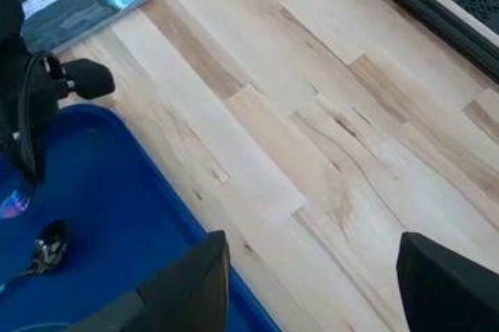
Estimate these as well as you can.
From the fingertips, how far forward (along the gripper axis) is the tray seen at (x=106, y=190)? 13.8 inches
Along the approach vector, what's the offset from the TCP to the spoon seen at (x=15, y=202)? 12.8 inches
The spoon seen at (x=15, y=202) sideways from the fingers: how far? left 10.9 inches
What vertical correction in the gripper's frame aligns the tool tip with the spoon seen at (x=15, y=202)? down 5.1 inches
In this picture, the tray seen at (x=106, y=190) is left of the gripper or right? left
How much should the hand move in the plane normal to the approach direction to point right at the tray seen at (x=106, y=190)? left 7.6 inches and down 4.9 inches
